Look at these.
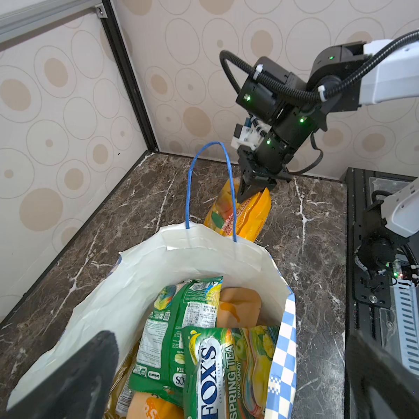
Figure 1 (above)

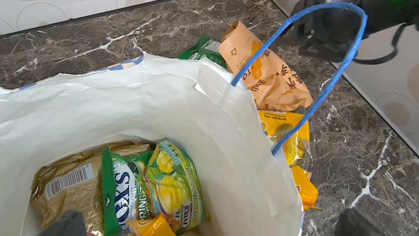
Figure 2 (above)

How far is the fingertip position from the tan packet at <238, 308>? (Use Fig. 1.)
Roughly 291 mm.
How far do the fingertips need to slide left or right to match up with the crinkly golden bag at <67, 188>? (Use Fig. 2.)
Left by 181 mm.
